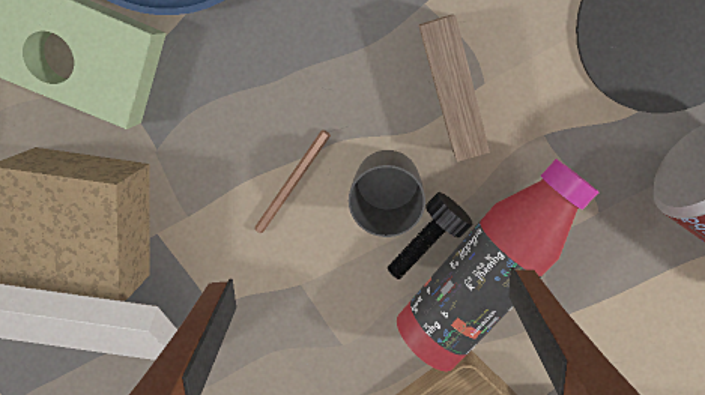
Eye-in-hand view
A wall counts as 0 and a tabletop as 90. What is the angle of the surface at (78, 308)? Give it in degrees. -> 38°
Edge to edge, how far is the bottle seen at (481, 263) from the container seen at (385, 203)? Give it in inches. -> 1.4 inches
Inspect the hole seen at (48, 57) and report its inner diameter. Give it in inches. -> 1.1 inches
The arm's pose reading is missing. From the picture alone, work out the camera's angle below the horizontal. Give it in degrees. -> 69°
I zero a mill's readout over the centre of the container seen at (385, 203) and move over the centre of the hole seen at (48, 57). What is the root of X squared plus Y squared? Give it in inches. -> 8.1 inches
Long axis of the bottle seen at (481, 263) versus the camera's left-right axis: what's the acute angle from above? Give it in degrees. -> 55°
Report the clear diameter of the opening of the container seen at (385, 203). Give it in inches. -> 1.6 inches
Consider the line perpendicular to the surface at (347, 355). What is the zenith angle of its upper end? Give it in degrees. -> 0°
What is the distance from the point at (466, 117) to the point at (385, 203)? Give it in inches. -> 3.1 inches
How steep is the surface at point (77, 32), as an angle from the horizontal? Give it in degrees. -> 0°
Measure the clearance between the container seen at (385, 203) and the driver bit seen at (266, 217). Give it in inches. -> 1.0 inches
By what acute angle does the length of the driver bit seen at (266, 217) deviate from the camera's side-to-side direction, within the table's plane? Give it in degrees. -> 56°
